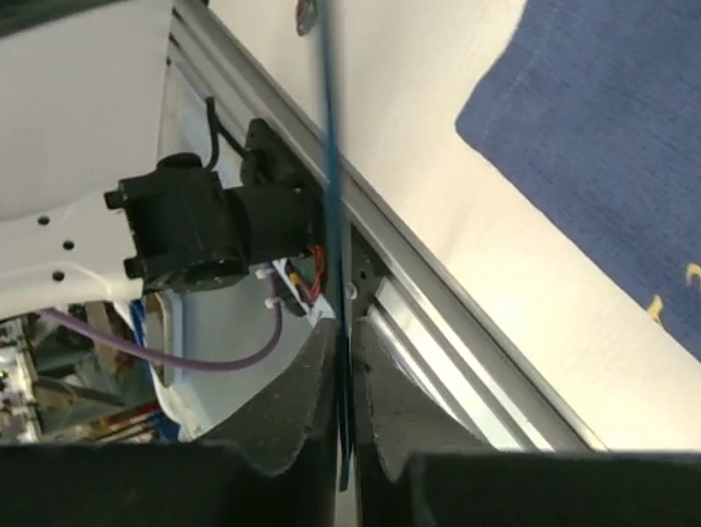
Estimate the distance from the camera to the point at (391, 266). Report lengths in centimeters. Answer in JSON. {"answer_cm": 41.0}
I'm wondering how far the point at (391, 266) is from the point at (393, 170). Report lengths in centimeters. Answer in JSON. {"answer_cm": 6.7}
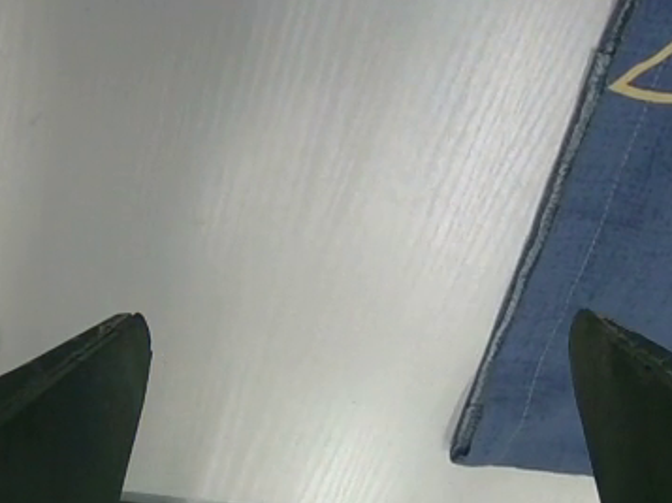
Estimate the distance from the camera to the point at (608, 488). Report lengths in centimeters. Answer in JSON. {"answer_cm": 12.6}
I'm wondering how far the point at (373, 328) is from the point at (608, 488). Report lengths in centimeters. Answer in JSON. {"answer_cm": 18.1}
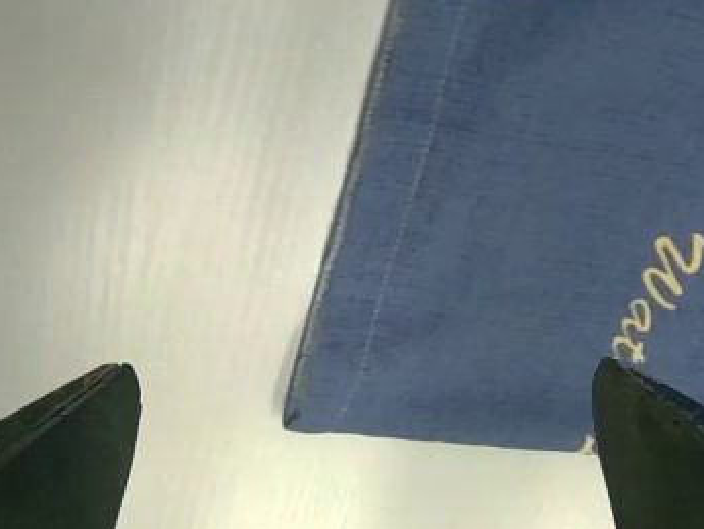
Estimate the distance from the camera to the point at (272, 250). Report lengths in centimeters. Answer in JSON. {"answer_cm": 28.7}
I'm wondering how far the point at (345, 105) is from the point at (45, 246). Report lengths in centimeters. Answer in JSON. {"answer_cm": 11.1}
